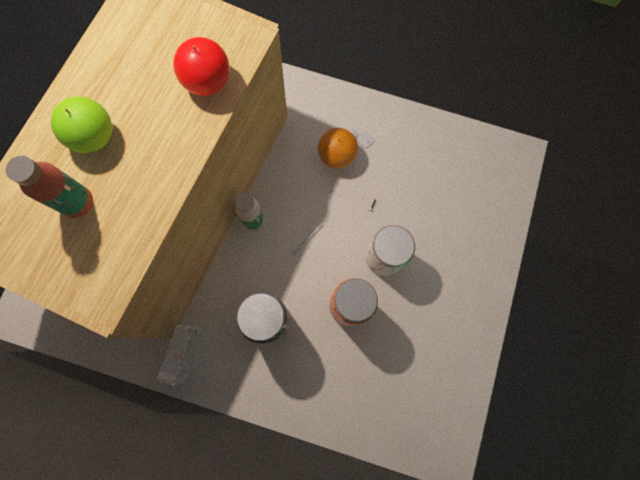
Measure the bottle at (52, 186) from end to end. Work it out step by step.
Actual size ≈ 11.8 cm
Edge pixels: (7, 164), (91, 206)
Size in the image = √((91 − 7)² + (206 − 164)²) = 94 px
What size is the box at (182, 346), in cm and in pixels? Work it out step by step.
Actual size ≈ 9.9 cm
Edge pixels: (169, 384), (190, 326)
Size in the image = √((190 − 169)² + (384 − 326)²) = 62 px
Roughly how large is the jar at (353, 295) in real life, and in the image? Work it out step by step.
Actual size ≈ 7.3 cm
Edge pixels: (353, 278), (353, 325)
Size in the image = 325 − 278 = 47 px
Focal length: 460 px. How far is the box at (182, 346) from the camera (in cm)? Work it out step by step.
Distance from the camera = focal length × actual size / size in the image = 460 × 9.9 / 62 = 73.5 cm
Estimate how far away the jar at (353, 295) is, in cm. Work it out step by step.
Distance from the camera = focal length × actual size / size in the image = 460 × 7.3 / 47 = 71.4 cm
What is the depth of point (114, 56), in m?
0.654
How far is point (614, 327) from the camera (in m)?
1.708
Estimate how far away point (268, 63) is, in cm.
69.0
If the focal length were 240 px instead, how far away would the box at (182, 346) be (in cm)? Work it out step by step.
Distance from the camera = focal length × actual size / size in the image = 240 × 9.9 / 62 = 38.3 cm
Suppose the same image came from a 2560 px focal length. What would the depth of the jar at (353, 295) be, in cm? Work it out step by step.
Distance from the camera = focal length × actual size / size in the image = 2560 × 7.3 / 47 = 397.6 cm
